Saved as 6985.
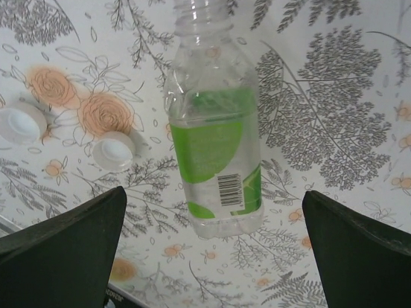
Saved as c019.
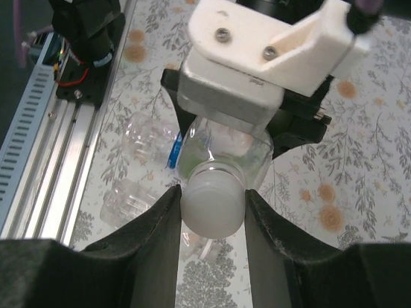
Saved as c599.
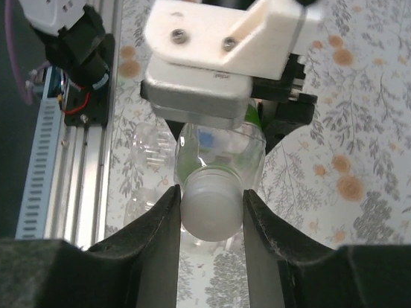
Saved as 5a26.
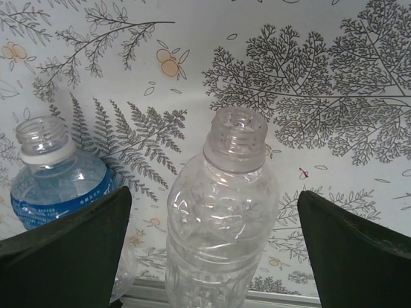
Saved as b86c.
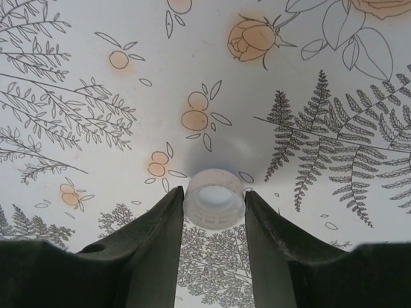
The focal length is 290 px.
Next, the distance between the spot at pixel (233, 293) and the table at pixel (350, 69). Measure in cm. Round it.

17 cm

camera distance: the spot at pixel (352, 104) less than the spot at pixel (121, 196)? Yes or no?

yes

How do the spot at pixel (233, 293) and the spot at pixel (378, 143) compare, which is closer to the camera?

the spot at pixel (378, 143)

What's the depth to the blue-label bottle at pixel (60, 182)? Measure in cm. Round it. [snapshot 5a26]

19 cm

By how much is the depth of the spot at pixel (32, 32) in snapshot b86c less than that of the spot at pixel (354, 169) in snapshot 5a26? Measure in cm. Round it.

4 cm

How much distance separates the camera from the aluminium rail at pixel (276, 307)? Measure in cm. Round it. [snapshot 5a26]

28 cm

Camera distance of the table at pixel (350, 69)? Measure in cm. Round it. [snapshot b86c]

12 cm

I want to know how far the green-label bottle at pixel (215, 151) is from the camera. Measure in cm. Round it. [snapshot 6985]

17 cm

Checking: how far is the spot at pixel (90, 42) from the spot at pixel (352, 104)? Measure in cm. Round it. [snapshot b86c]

12 cm

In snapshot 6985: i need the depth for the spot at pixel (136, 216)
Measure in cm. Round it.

28 cm

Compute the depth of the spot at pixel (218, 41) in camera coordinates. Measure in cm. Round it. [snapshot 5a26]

15 cm

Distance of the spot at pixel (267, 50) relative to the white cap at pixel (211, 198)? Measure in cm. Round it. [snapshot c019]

7 cm

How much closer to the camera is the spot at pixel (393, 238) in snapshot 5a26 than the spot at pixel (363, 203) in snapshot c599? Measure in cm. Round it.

36 cm

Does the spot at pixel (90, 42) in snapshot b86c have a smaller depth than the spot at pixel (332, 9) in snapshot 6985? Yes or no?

yes

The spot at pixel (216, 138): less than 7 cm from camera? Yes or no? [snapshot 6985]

no

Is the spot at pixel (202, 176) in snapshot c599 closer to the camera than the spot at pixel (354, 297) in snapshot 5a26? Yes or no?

no

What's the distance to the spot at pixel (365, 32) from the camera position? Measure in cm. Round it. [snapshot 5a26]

13 cm

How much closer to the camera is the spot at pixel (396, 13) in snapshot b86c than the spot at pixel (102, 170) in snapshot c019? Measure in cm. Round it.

33 cm

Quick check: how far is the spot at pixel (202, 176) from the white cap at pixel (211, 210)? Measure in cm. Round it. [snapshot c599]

2 cm

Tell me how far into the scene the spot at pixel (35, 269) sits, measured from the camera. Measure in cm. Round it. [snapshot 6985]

8 cm

